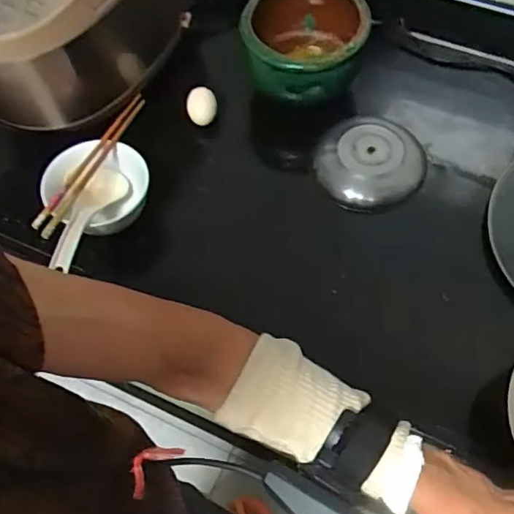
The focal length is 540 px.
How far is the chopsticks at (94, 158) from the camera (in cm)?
65.2
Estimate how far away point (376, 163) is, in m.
0.685
